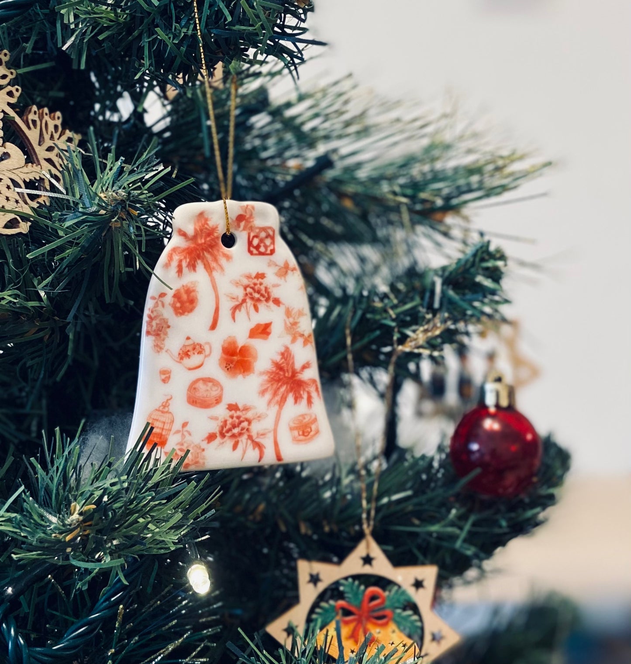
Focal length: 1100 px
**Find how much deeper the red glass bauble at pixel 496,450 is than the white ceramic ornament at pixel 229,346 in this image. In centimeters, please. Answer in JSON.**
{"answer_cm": 6.0}

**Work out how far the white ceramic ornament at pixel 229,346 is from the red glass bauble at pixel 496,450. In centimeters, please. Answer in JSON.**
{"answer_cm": 11.4}

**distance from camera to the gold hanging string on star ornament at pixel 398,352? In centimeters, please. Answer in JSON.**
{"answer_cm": 37.0}

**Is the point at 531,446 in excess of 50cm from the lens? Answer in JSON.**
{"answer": false}

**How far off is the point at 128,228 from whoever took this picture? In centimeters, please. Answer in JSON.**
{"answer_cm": 28.6}

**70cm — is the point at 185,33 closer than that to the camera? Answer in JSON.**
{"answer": true}

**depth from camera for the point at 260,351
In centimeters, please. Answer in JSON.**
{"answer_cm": 32.8}

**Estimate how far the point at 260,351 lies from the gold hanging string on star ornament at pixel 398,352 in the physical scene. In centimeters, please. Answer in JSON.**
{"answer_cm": 6.1}

